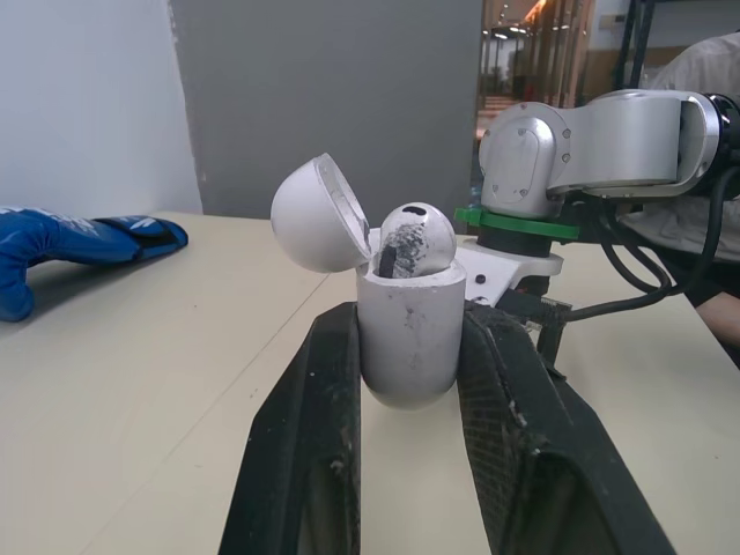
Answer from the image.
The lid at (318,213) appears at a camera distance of 8 cm.
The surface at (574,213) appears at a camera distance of 27 cm.
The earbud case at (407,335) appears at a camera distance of 8 cm.
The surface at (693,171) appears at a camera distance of 23 cm.
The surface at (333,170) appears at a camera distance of 9 cm.
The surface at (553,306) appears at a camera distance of 26 cm.
